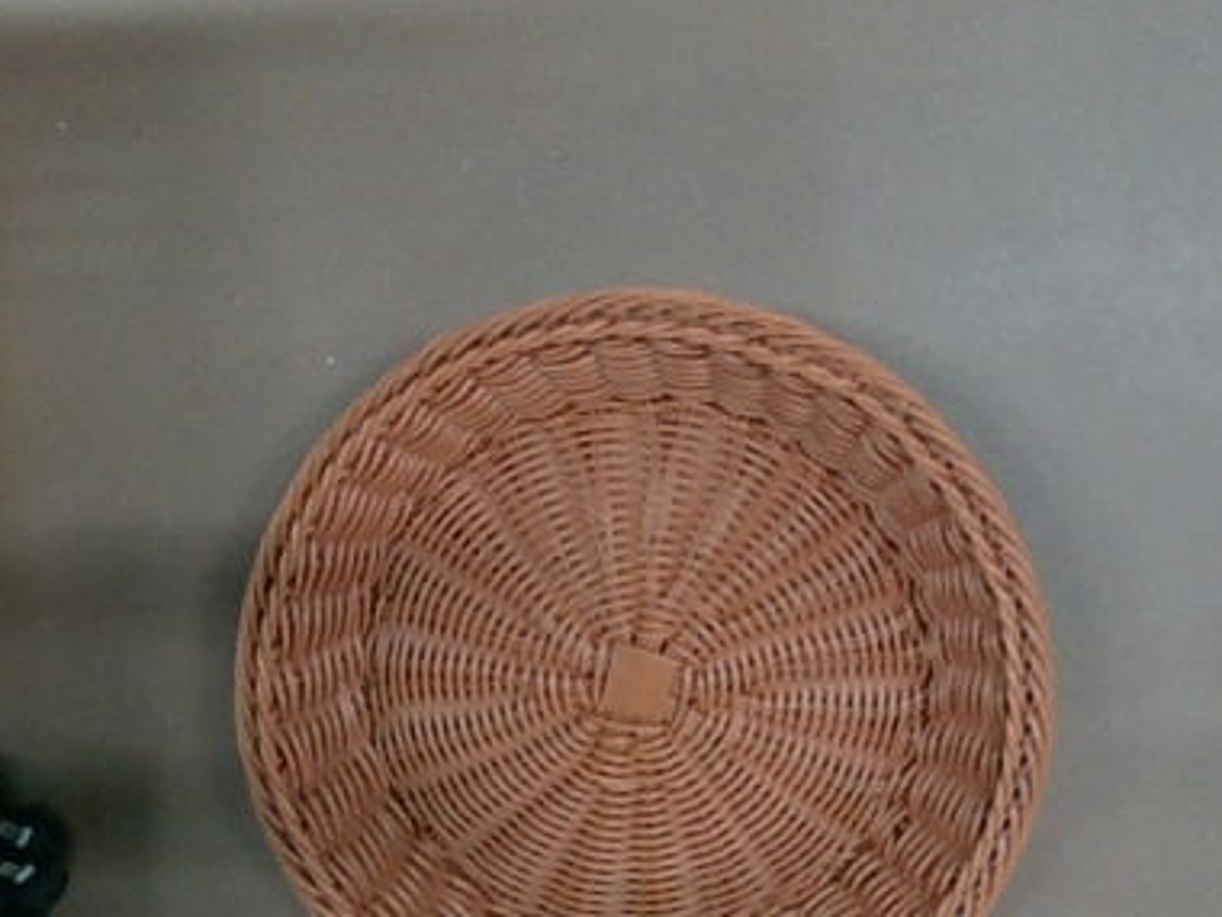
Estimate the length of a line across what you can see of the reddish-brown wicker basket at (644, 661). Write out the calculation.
Physical span ≈ 28.8 cm
Edges: (239, 688), (1049, 688)
Apparent span = 1049 - 239 = 810 px
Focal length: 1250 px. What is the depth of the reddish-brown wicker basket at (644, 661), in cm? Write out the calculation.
Distance from the camera = focal length × physical span / apparent span = 1250 × 28.8 / 810 = 44.4 cm
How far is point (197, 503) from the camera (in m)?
0.500
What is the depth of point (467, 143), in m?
0.468
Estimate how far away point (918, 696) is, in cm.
47.5
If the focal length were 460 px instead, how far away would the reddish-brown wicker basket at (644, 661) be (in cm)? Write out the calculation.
Distance from the camera = focal length × physical span / apparent span = 460 × 28.8 / 810 = 16.4 cm
